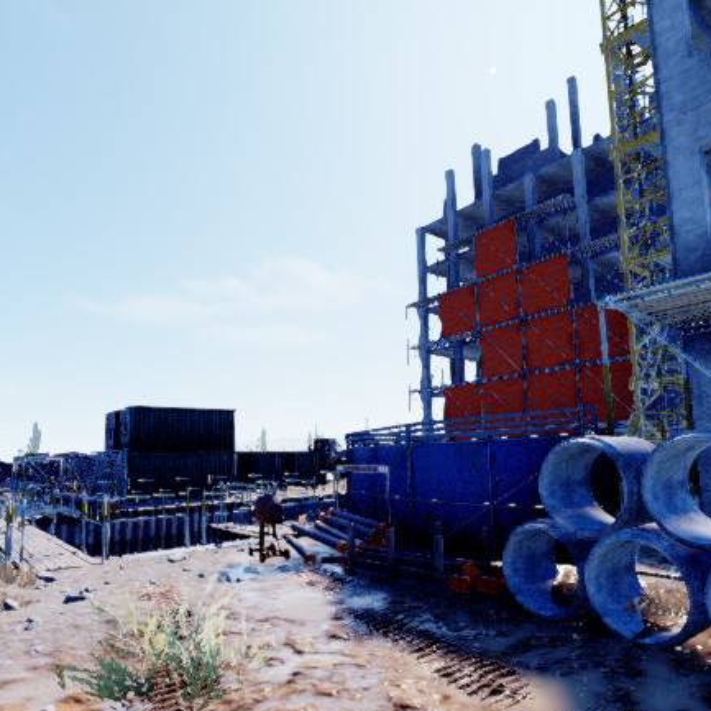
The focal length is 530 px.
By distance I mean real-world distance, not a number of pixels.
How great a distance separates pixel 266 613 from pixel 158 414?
24625 mm

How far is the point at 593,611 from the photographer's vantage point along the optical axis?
6.26 meters

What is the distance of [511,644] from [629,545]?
1.96 metres

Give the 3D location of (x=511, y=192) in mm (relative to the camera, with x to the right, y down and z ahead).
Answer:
(12997, -13253, 44494)

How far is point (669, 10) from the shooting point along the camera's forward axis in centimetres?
1090

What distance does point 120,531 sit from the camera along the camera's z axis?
896 inches

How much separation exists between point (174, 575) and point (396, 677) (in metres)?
5.98

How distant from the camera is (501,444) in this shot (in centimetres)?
892

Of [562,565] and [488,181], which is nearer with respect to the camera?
[562,565]

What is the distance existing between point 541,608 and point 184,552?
8318 mm

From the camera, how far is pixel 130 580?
916 cm

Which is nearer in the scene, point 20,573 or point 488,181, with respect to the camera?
point 20,573

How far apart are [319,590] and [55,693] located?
13.0 ft

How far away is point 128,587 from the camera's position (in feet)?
28.4

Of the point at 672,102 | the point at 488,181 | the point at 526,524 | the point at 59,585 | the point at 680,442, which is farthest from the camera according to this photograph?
the point at 488,181

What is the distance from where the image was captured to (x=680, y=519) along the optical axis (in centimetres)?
575

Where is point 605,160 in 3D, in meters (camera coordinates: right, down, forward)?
(18.58, -14.30, 39.89)

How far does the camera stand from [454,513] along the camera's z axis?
31.3 ft

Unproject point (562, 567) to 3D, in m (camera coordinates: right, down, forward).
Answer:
(3.15, 3.24, 7.69)

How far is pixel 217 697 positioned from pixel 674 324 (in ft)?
30.6

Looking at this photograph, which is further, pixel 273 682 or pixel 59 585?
pixel 59 585

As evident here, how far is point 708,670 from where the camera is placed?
4712 mm

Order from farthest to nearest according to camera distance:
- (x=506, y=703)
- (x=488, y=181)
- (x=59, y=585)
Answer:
(x=488, y=181) > (x=59, y=585) > (x=506, y=703)
